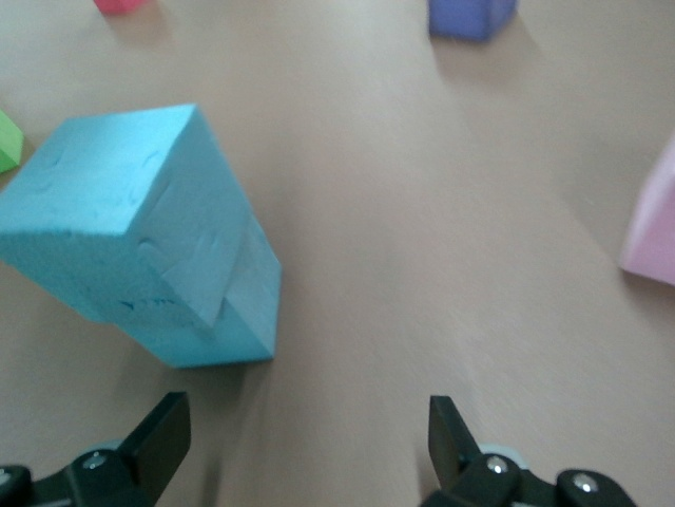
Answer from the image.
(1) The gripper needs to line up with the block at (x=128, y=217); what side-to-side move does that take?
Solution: left by 5.2 centimetres
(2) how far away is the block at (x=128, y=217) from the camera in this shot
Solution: 11.9 centimetres
